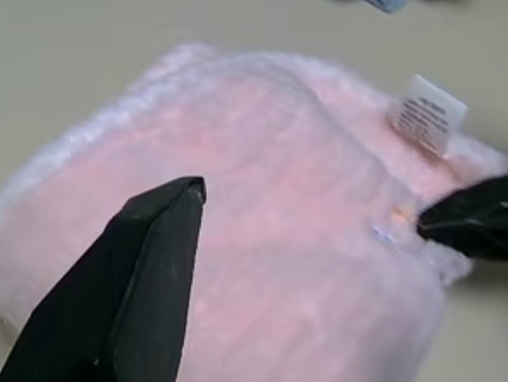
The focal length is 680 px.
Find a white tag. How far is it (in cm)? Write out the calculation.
Pixel: (427, 118)
Edges: (403, 99), (454, 133)
Size in pixels = sqrt((454 - 403)^2 + (133 - 99)^2) = 61 px
Real size: about 2.5 cm
Distance from the camera = focal length * real size / size in pixels = 680 * 2.5 / 61 = 27.9 cm
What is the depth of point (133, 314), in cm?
8.5
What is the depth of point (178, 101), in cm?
23.9
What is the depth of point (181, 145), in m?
0.23
